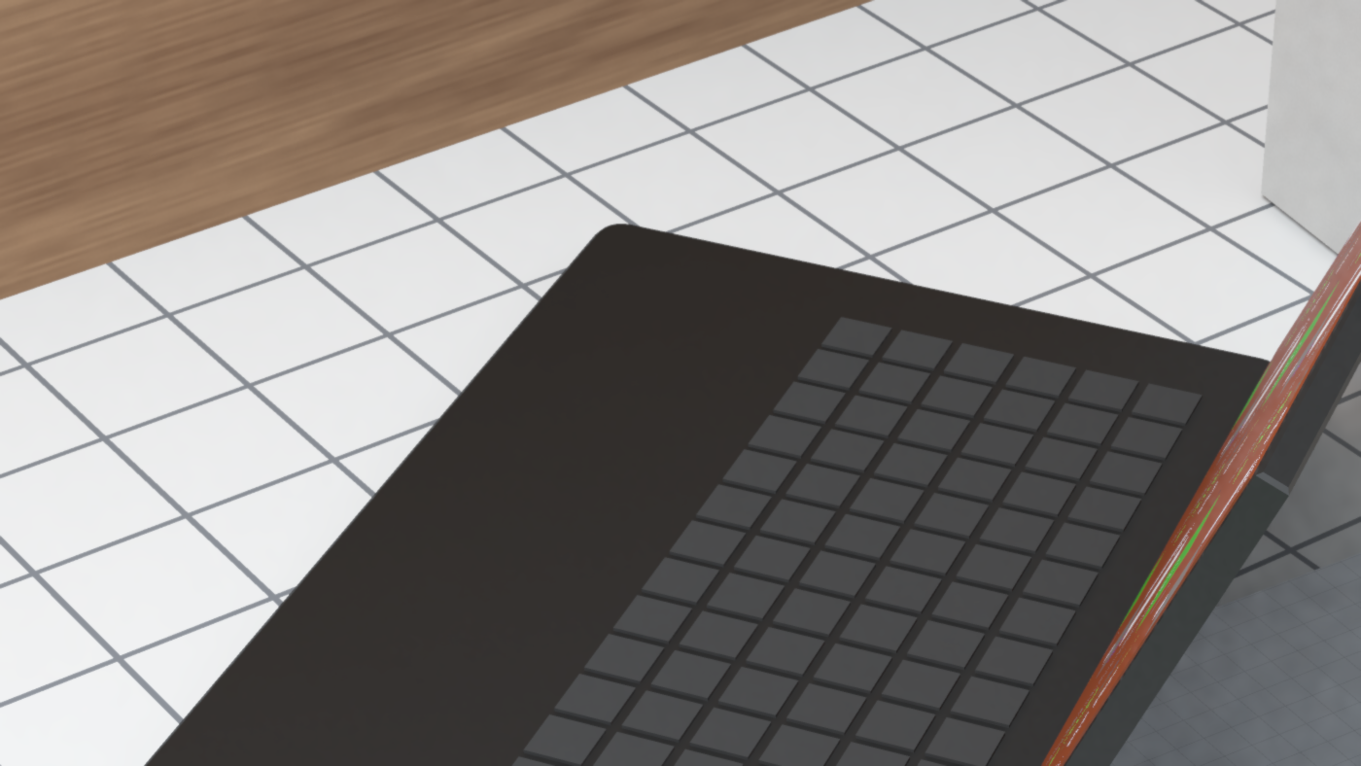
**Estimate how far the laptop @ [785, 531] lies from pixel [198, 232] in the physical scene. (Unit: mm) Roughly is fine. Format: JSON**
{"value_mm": 259}

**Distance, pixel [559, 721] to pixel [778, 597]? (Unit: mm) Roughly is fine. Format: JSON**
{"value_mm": 80}

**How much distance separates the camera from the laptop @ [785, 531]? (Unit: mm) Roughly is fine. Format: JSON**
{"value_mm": 1174}

